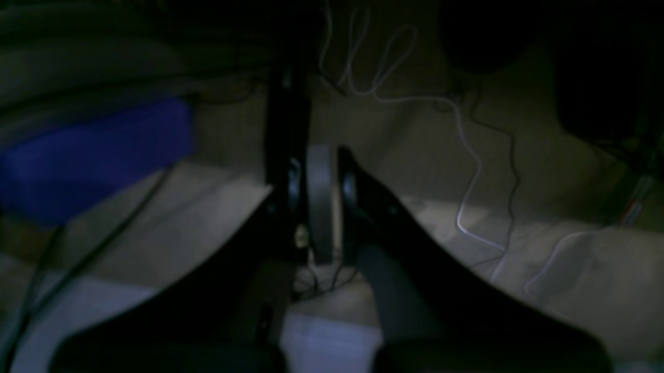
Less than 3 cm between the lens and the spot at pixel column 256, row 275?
No.
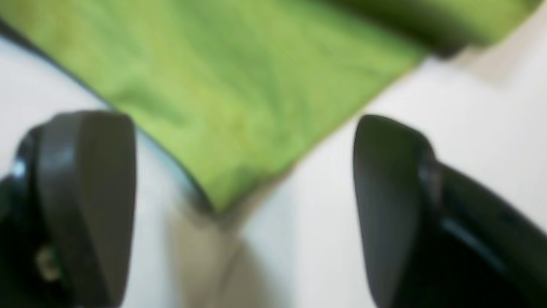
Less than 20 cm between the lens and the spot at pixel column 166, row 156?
Yes.
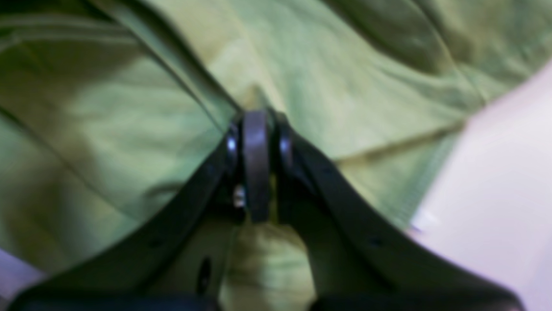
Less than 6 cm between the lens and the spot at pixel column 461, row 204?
No.
